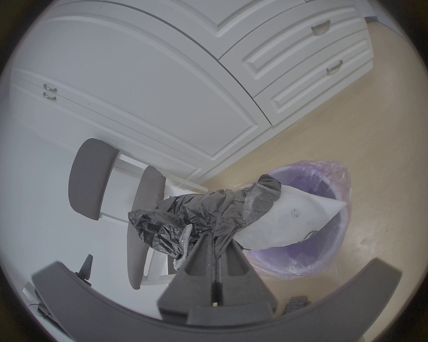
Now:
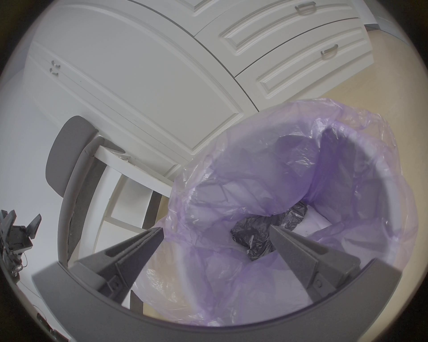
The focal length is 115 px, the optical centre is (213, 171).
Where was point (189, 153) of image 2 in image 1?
[209, 159]
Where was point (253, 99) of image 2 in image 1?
[267, 114]
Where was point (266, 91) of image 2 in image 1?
[278, 106]
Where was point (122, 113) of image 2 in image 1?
[143, 132]
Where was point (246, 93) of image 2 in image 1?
[261, 110]
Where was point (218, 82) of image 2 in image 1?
[239, 102]
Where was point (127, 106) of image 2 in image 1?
[149, 125]
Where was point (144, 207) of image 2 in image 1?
hidden
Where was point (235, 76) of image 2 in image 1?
[253, 97]
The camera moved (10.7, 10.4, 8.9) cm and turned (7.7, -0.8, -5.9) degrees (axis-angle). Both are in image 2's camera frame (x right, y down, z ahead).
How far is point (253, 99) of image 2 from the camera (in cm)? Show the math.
Match in image 1: (267, 114)
Lens distortion: too large to triangulate
Depth by eye ~ 36.7 cm
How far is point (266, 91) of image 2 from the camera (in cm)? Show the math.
Match in image 1: (278, 106)
Lens distortion: too large to triangulate
Depth by eye ~ 33.8 cm
